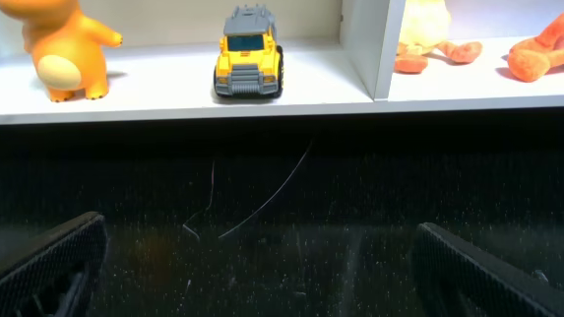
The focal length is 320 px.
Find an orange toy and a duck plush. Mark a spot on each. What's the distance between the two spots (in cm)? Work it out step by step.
Orange toy: pixel (536, 55), depth ≈ 27.3 cm
Duck plush: pixel (427, 16), depth ≈ 31.5 cm
Difference in the image plane ≈ 8.6 cm
Depth difference = 31.5 − 27.3 = 4.2 cm
Total distance = √(difference in the image plane² + depth difference²) = √(8.6² + 4.2²) = 9.6 cm
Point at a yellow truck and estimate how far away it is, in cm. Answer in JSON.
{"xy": [250, 64], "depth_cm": 26.9}
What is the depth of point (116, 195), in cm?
34.5
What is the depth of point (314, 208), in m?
0.308
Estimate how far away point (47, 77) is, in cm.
30.8
